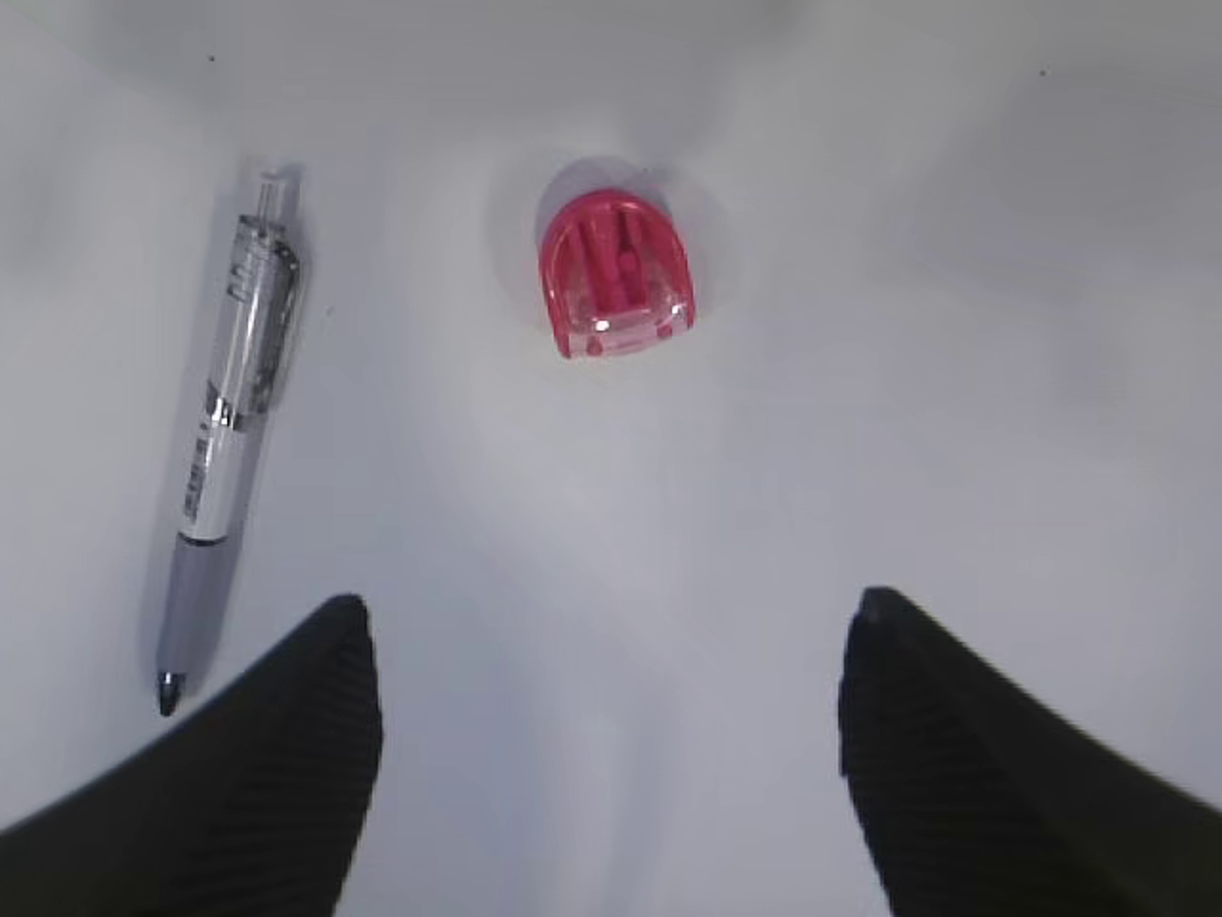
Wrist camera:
[INFO] viewer distance to the pen: 22.7 centimetres
[INFO] estimated width of the pink pencil sharpener: 3.5 centimetres
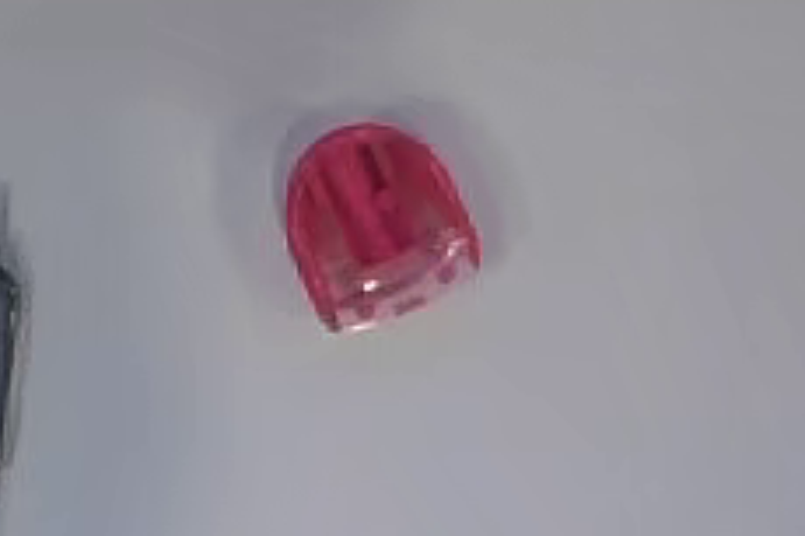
[INFO] viewer distance to the red sharpener: 35.6 centimetres
[INFO] estimated width of the red sharpener: 3.6 centimetres
